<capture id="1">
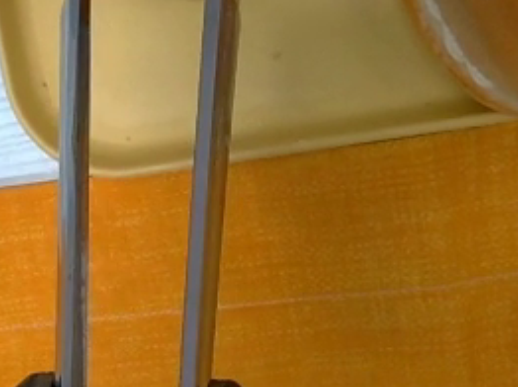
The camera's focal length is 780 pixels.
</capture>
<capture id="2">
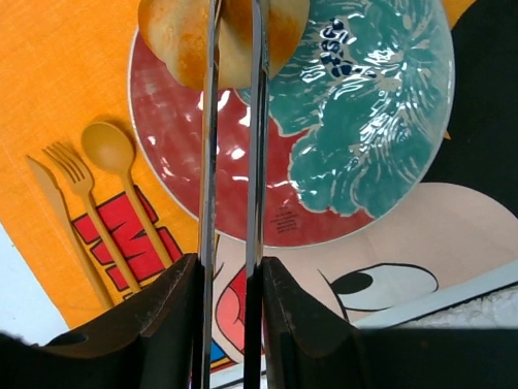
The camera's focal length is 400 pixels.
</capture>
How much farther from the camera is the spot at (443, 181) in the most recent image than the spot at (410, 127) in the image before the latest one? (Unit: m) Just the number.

0.060

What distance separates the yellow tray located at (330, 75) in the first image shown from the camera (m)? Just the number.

0.240

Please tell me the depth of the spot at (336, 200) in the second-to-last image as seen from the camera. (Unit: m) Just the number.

0.242

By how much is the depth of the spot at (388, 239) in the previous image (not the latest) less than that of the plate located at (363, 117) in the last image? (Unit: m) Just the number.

0.040

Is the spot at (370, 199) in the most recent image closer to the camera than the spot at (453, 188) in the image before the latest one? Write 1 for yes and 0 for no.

0

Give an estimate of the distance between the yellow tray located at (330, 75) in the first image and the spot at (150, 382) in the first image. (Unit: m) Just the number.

0.114

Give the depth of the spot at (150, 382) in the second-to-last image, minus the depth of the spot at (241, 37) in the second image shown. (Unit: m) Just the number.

0.072

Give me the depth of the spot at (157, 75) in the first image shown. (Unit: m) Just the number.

0.243

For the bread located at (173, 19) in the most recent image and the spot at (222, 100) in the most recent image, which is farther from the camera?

spot at (222, 100) in the most recent image

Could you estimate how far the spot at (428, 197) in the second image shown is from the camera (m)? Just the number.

0.298

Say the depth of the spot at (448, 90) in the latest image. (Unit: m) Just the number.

0.258

